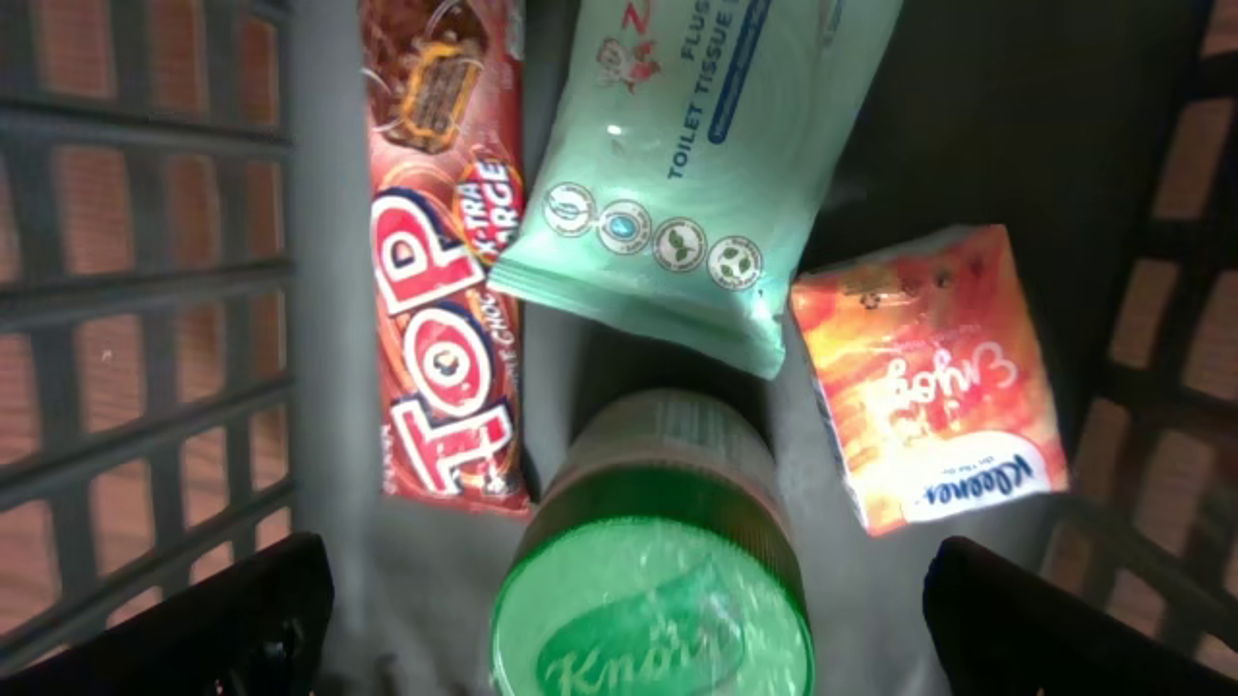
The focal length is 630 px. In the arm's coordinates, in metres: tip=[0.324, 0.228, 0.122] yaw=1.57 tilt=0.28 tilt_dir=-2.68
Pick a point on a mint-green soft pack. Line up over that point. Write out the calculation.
Mint-green soft pack: pixel (710, 103)
Where the gripper would land: (638, 489)
Error right in the image ≈ 0.012 m
Error up in the image ≈ 0.080 m
Image right, in the arm's axes = (cos(yaw), sin(yaw)) = (cos(1.57), sin(1.57)) = (0.001, 1.000)
Image up, in the arm's axes = (-sin(yaw), cos(yaw)) = (-1.000, 0.001)
Move = error right × image right + error up × image up = 0.012 × (0.001, 1.000) + 0.080 × (-1.000, 0.001) = (-0.080, 0.012) m
Target = tip + move = (0.324, 0.228) + (-0.080, 0.012) = (0.244, 0.240) m
Distance to move = √((-0.080)² + 0.012²) = 0.081 m
Lined up already (within 0.02 m)? 0.081 ≥ 0.02, so no
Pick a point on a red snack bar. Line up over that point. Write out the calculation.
Red snack bar: pixel (440, 45)
Where the gripper would land: (638, 489)
Error right in the image ≈ -0.060 m
Error up in the image ≈ 0.097 m
Image right, in the arm's axes = (cos(yaw), sin(yaw)) = (cos(1.57), sin(1.57)) = (0.001, 1.000)
Image up, in the arm's axes = (-sin(yaw), cos(yaw)) = (-1.000, 0.001)
Move = error right × image right + error up × image up = -0.060 × (0.001, 1.000) + 0.097 × (-1.000, 0.001) = (-0.097, -0.060) m
Target = tip + move = (0.324, 0.228) + (-0.097, -0.060) = (0.227, 0.168) m
Distance to move = √((-0.097)² + (-0.060)²) = 0.114 m
Lined up already (within 0.02 m)? 0.114 ≥ 0.02, so no
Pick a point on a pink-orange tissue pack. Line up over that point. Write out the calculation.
Pink-orange tissue pack: pixel (913, 321)
Where the gripper would land: (638, 489)
Error right in the image ≈ 0.063 m
Error up in the image ≈ 0.028 m
Image right, in the arm's axes = (cos(yaw), sin(yaw)) = (cos(1.57), sin(1.57)) = (0.001, 1.000)
Image up, in the arm's axes = (-sin(yaw), cos(yaw)) = (-1.000, 0.001)
Move = error right × image right + error up × image up = 0.063 × (0.001, 1.000) + 0.028 × (-1.000, 0.001) = (-0.028, 0.063) m
Target = tip + move = (0.324, 0.228) + (-0.028, 0.063) = (0.296, 0.291) m
Distance to move = √((-0.028)² + 0.063²) = 0.069 m
Lined up already (within 0.02 m)? 0.069 ≥ 0.02, so no
